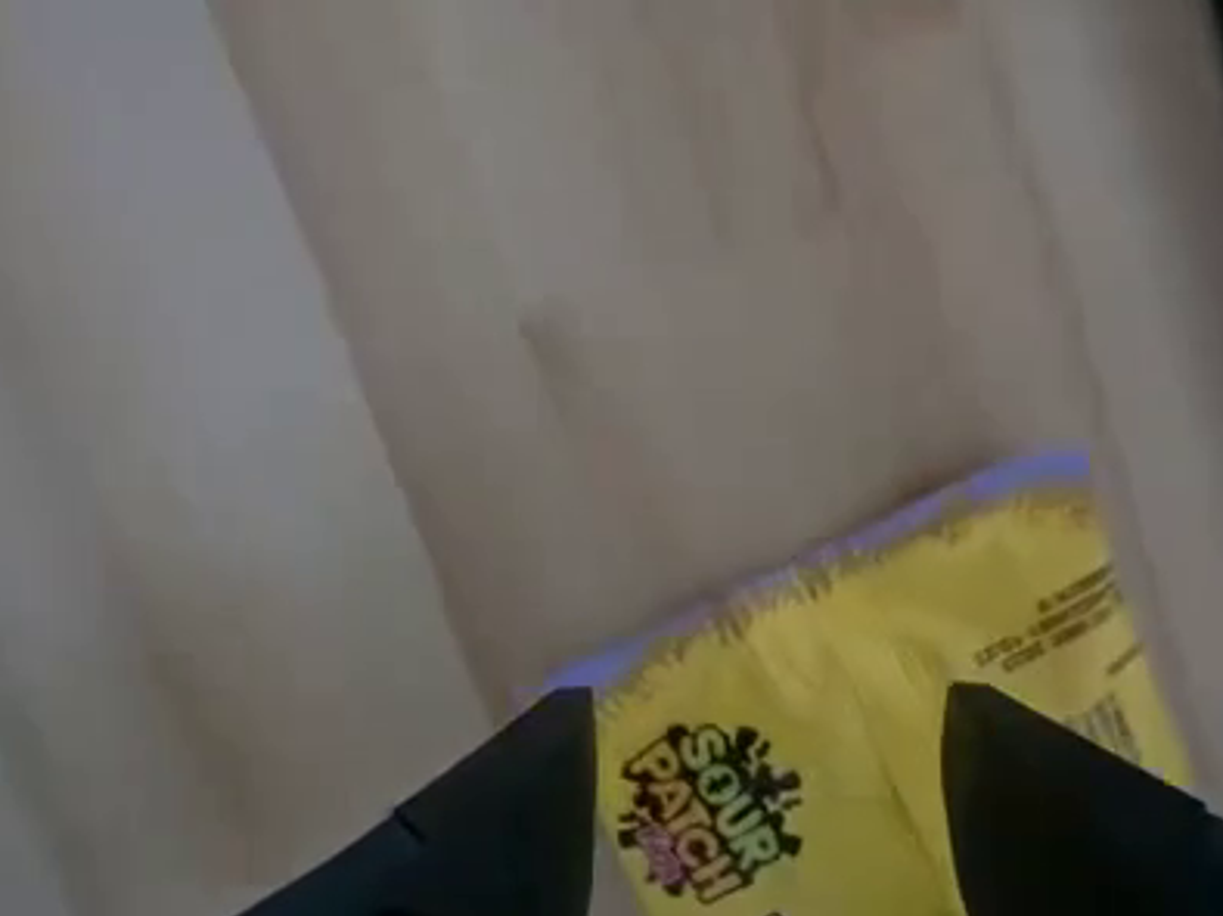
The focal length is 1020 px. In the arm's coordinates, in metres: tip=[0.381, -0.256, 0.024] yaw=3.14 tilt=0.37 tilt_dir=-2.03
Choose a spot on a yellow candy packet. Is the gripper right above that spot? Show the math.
Yellow candy packet: pixel (771, 709)
Going straight down, the gripper lands at: (711, 699)
Offset right in the picture: about 0.008 m
Offset up in the picture: about -0.001 m
Picture right, in the arm's axes = (cos(yaw), sin(yaw)) = (cos(3.14), sin(3.14)) = (-1.000, 0.002)
Picture up, in the arm's axes = (-sin(yaw), cos(yaw)) = (-0.002, -1.000)
Move = offset right * picture right + offset up * picture up = 0.008 * (-1.000, 0.002) + (-0.001) * (-0.002, -1.000) = (-0.008, 0.001) m
New position = tip + move = (0.381, -0.256) + (-0.008, 0.001) = (0.373, -0.255) m
Distance to move = sqrt((-0.008)^2 + 0.001^2) = 0.008 m
Lined up (within 0.02 m)? 0.008 < 0.02, so yes
